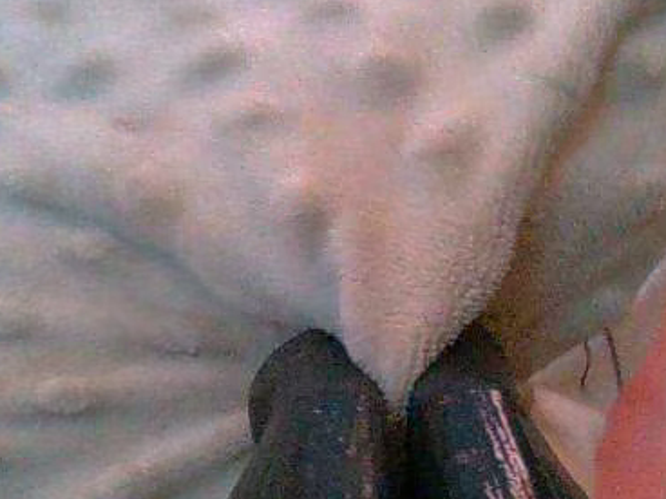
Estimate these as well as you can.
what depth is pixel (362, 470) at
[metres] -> 0.064 metres
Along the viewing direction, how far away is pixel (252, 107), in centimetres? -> 10.2 centimetres
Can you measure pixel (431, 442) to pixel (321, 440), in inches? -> 0.4 inches
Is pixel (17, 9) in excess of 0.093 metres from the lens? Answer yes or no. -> yes
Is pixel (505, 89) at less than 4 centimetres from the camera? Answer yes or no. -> no
